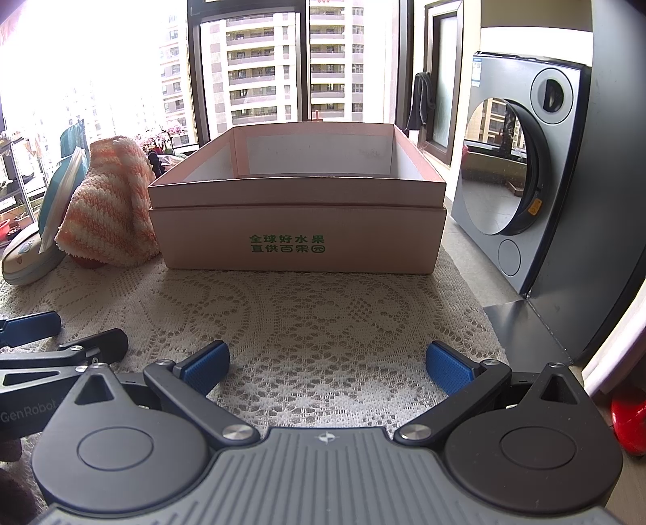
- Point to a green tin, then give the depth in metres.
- not in this picture
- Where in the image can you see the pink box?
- 299,238
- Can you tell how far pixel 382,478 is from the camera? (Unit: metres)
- approximately 0.041m
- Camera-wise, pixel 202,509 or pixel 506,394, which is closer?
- pixel 202,509
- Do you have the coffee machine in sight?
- no
